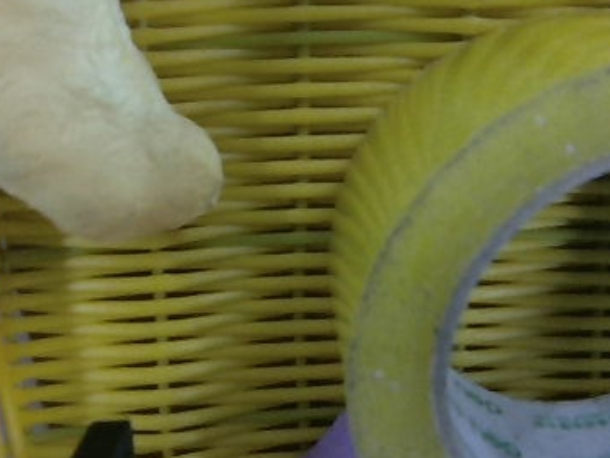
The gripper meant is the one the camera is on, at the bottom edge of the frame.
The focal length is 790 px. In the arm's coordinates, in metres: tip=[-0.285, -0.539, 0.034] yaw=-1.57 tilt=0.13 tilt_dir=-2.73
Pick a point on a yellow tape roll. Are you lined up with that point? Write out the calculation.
Yellow tape roll: pixel (445, 163)
Where the gripper would land: (371, 436)
Offset right in the picture ~ 0.009 m
Offset up in the picture ~ 0.061 m
Picture right, in the arm's axes = (cos(yaw), sin(yaw)) = (cos(-1.57), sin(-1.57)) = (0.001, -1.000)
Picture up, in the arm's axes = (-sin(yaw), cos(yaw)) = (1.000, 0.001)
Move = offset right * picture right + offset up * picture up = 0.009 * (0.001, -1.000) + 0.061 * (1.000, 0.001) = (0.061, -0.009) m
Goal = tip + move = (-0.285, -0.539) + (0.061, -0.009) = (-0.224, -0.548) m
Length of the move = sqrt(0.061**2 + (-0.009)**2) = 0.062 m
Lined up (within 0.02 m)? 0.062 >= 0.02, so no
